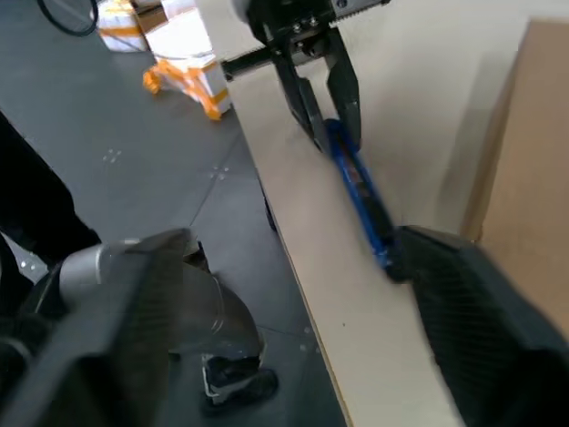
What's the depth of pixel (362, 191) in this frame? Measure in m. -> It's roughly 0.198 m from the lens.
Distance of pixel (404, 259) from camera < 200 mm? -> yes
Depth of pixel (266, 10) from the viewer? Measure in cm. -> Roughly 19.6 cm.
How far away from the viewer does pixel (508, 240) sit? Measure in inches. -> It's 4.5 in away.
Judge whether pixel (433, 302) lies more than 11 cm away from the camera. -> no
